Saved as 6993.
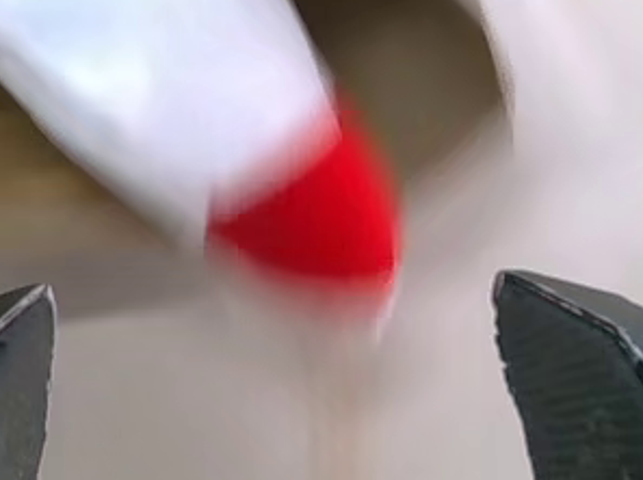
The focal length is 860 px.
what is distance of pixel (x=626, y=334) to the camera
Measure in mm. 82 mm
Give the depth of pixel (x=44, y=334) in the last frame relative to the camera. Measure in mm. 101 mm
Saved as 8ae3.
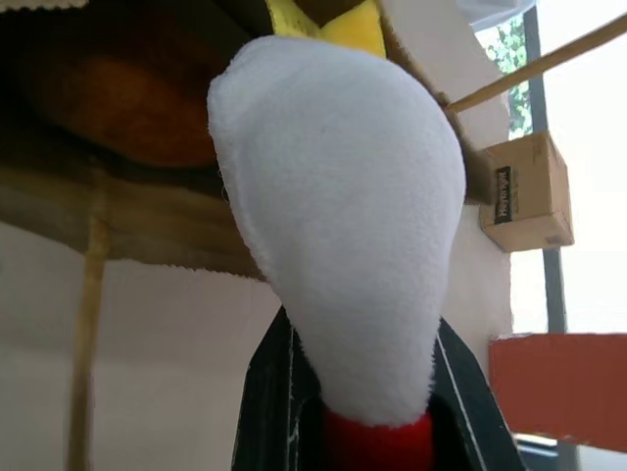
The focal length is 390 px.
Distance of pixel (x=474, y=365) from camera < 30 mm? Nope
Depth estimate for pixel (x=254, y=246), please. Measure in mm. 61 mm
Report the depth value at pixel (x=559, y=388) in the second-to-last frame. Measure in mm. 92 mm
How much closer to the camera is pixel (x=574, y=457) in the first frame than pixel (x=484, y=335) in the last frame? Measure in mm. 366 mm
